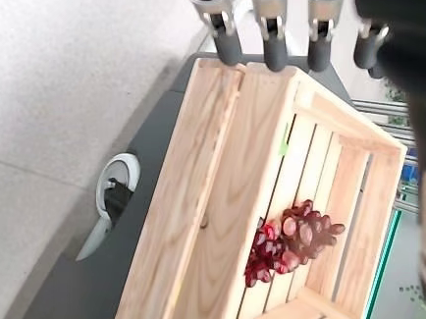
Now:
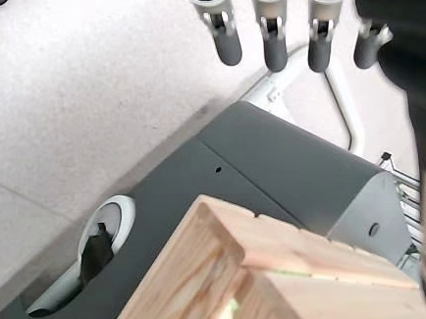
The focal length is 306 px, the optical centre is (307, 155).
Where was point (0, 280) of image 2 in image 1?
[35, 253]
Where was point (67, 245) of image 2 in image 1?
[85, 212]
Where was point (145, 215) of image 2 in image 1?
[148, 158]
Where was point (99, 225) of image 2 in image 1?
[110, 180]
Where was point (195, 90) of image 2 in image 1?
[153, 53]
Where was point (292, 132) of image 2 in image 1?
[248, 57]
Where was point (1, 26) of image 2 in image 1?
out of view
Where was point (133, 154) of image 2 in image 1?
[117, 120]
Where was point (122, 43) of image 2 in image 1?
[78, 20]
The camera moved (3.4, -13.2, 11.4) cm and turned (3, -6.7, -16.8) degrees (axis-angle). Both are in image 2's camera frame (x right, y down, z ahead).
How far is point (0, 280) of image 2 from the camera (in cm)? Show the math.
Same point in image 1: (35, 253)
Lens distortion: small
Corrected for the turn = (35, 253) rotated by (-3, 6.7, 16.8) degrees = (74, 189)
Shift in y = 189 − 280 = -91 px
Pixels from centre = 189 − 155 = 34 px
Depth = (focal length × move down − pixels from centre × move ahead) / shift = (306 × (-13.2) − 34 × 11.4) / (-91) = (-4039.2 − 387.6) / (-91) = -4426.8 / (-91) = 48.6 cm
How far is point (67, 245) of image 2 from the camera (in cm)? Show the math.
Same point in image 1: (85, 212)
Lens distortion: small
Corrected for the turn = (85, 212) rotated by (-3, 6.7, 16.8) degrees = (126, 166)
Shift in y = 166 − 245 = -79 px
Pixels from centre = 166 − 155 = 11 px
Depth = (focal length × move down − pixels from centre × move ahead) / shift = (306 × (-13.2) − 11 × 11.4) / (-79) = (-4039.2 − 125.4) / (-79) = -4164.6 / (-79) = 52.7 cm
